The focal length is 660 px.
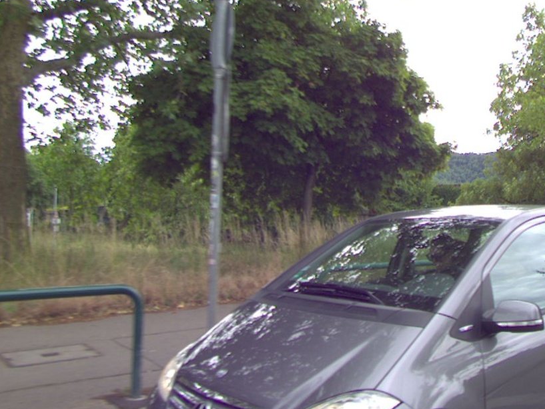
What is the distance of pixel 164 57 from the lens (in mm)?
8992

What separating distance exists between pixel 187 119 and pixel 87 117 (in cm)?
546

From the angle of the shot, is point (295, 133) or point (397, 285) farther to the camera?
point (295, 133)

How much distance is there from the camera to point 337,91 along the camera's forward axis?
10.6 metres

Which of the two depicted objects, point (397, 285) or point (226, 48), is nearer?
point (397, 285)

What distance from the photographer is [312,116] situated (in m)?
10.3

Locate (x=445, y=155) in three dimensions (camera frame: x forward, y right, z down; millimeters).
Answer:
(12623, 3391, -920)

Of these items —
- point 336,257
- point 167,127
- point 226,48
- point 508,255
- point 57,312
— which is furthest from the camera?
point 167,127

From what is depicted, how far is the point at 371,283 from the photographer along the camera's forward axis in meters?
4.78

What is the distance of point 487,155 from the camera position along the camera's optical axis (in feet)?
119

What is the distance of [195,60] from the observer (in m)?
9.22

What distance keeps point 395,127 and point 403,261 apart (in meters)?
7.04

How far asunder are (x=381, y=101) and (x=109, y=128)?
6695 millimetres

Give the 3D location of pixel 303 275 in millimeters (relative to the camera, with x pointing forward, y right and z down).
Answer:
(4306, 208, 448)

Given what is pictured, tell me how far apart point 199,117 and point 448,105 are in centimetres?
420

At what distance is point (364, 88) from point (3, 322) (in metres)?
6.14

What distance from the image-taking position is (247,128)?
10.1 m

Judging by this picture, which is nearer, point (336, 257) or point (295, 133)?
point (336, 257)

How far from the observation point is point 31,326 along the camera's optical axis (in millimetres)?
7639

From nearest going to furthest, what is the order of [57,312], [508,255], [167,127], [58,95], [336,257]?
1. [508,255]
2. [336,257]
3. [57,312]
4. [167,127]
5. [58,95]

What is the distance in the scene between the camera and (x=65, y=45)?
31.0 ft

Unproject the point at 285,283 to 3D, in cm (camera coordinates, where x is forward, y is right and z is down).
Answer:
(428, 10, 49)

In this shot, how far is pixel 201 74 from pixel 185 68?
0.66 meters
